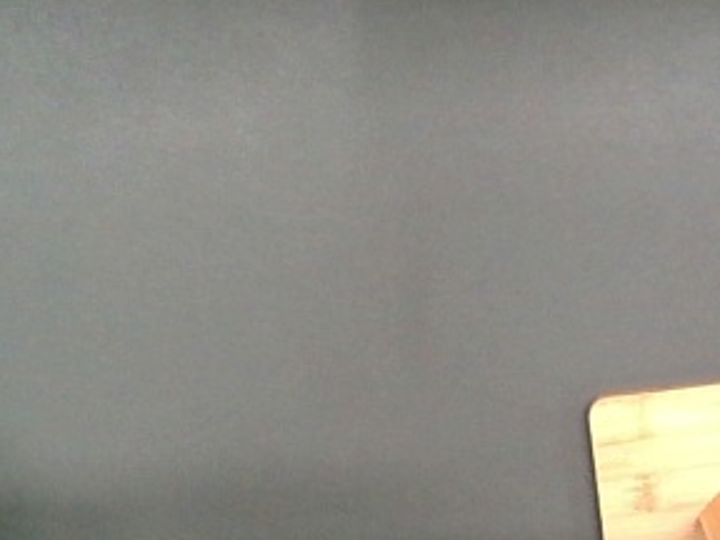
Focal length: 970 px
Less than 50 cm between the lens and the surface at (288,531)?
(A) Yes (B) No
(B)

